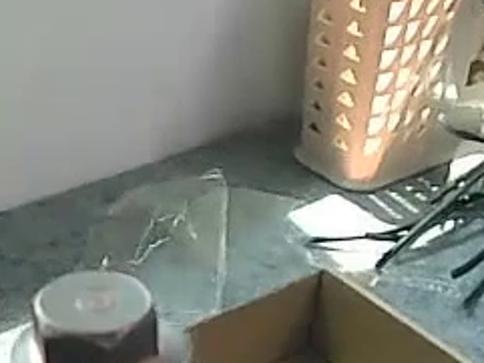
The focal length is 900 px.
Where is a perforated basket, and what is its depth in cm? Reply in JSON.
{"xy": [384, 15], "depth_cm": 55.3}
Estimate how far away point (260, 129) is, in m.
0.70
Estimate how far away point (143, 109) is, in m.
0.63
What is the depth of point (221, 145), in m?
0.68
